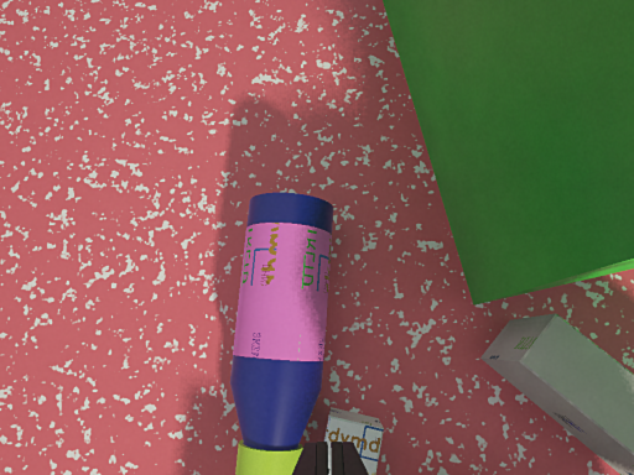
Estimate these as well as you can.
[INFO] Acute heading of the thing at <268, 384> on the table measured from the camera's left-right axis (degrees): 86°
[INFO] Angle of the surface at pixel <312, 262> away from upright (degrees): 49°
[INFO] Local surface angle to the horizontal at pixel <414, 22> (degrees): 90°
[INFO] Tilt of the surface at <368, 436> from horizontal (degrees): 0°
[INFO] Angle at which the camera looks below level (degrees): 77°
